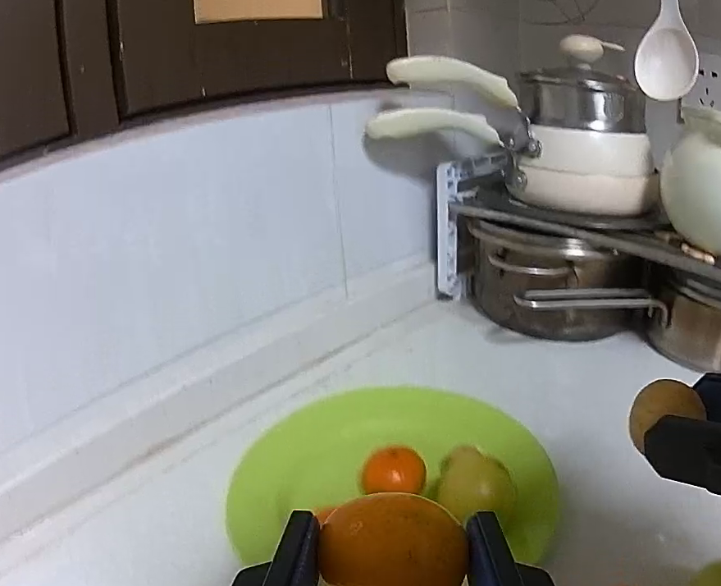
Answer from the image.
Checking: how far is the surface at [222, 175] from my camera right now, in cm? No need to be exact. Tell me briefly. Answer: Roughly 40 cm.
Distance of the surface at [610, 491] from the lens, in cm? No need to be exact. Answer in a sentence. Answer: I'd estimate 30 cm.
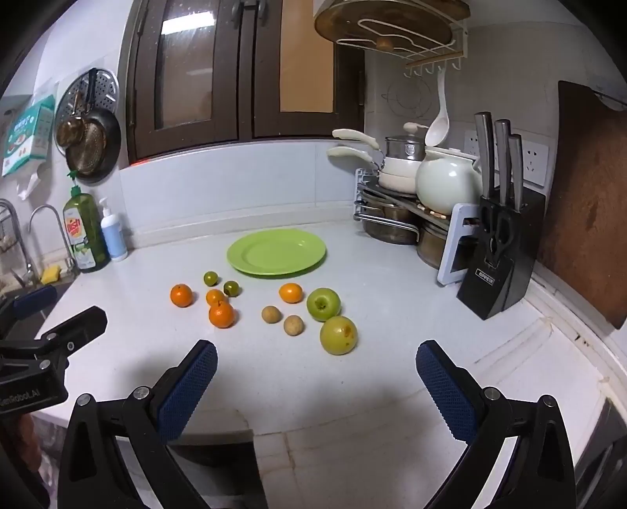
Checking: how far is the surface at [469, 179] from my camera right now, in cm? No need to be exact. Tell me briefly. Answer: Roughly 35 cm.
Distance of the surface at [439, 379] from the lens, in cm? No need to be exact. Answer in a sentence. Answer: I'd estimate 8 cm.
